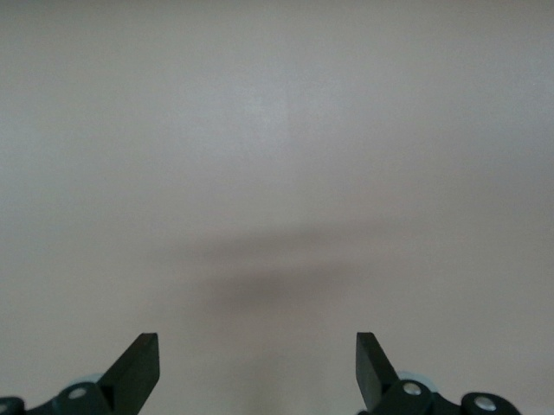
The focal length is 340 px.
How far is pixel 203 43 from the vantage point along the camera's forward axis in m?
0.531

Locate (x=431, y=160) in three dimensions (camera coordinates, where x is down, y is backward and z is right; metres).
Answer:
(-0.086, -0.567, 0.257)

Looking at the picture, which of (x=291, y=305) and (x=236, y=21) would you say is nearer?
(x=236, y=21)

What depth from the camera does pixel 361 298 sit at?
0.600 m

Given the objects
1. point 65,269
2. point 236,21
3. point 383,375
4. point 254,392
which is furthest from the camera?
point 254,392

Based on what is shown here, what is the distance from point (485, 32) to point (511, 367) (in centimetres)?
60.1

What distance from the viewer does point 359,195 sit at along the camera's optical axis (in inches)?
22.55

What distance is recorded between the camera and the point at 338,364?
2.027ft

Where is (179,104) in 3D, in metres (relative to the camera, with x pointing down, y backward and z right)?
(-0.175, -0.544, -0.163)

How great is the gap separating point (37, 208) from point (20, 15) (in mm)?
304

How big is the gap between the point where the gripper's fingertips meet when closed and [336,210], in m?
0.430

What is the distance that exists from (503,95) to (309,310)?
0.492 m

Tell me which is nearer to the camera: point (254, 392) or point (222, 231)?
point (222, 231)

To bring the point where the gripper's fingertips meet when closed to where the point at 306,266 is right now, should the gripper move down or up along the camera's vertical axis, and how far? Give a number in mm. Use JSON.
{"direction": "down", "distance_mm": 35}

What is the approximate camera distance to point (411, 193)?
0.574 metres

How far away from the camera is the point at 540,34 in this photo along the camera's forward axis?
1.772 feet

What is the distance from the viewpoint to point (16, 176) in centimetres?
55.5

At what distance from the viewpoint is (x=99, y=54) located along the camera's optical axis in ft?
1.738

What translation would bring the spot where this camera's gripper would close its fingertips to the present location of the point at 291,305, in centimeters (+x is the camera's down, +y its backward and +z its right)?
(10.6, -43.5, 3.1)

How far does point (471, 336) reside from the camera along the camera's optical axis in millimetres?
615

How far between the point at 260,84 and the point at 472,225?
43.6cm

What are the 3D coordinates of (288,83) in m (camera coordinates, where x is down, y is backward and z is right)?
(-0.208, -0.543, 0.015)

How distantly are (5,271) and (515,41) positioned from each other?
941mm

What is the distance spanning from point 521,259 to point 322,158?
403mm

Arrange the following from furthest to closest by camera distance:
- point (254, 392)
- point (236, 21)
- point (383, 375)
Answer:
point (254, 392)
point (236, 21)
point (383, 375)

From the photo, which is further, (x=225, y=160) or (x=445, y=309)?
(x=445, y=309)

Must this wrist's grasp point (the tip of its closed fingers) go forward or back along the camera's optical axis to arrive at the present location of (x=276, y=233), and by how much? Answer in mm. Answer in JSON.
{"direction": "forward", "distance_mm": 415}
